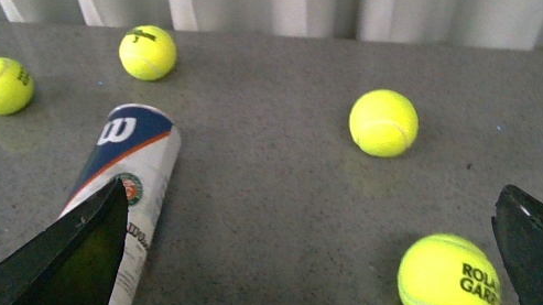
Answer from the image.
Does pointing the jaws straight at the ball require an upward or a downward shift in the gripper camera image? down
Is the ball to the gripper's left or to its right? right
